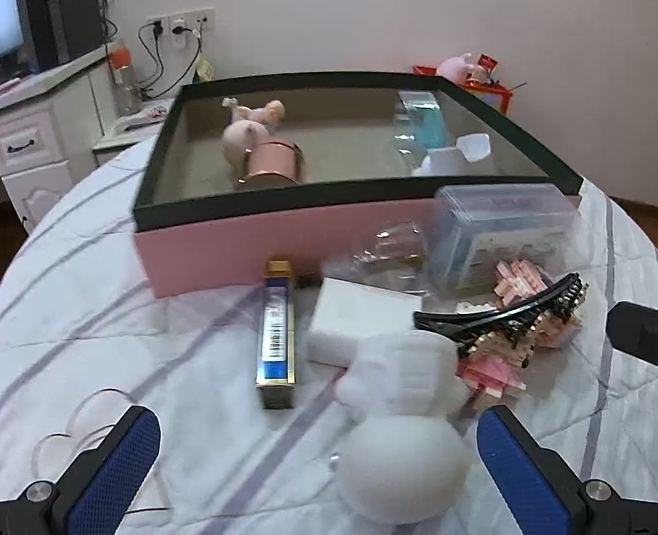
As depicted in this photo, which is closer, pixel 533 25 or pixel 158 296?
pixel 158 296

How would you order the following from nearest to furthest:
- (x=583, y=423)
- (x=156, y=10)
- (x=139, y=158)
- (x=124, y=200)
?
(x=583, y=423)
(x=124, y=200)
(x=139, y=158)
(x=156, y=10)

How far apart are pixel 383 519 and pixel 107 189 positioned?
1.039ft

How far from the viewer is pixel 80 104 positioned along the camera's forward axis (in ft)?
3.06

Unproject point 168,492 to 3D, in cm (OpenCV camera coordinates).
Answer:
(-6.3, 8.7, 12.3)

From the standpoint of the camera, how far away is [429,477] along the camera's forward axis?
0.11 meters

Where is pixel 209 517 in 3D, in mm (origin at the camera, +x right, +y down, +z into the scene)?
(-44, 93, 117)

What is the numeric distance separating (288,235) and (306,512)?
0.13 m

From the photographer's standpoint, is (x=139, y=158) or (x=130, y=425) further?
(x=139, y=158)

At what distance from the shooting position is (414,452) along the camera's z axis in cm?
11.0

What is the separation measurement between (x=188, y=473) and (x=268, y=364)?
0.186ft

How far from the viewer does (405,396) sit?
12.0 cm

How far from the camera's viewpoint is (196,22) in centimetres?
113.0

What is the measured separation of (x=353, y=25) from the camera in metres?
1.20

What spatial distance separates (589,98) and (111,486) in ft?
6.54

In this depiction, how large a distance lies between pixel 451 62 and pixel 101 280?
52.58 inches

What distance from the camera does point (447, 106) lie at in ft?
1.24

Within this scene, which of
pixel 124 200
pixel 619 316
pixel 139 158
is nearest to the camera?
pixel 619 316

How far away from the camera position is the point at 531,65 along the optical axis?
50.70 inches

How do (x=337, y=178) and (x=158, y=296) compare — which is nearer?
(x=158, y=296)

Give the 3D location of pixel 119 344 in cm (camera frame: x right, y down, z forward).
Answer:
(-10.7, 3.8, 17.4)

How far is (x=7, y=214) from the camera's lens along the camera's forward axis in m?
1.52

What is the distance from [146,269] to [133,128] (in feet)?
3.82
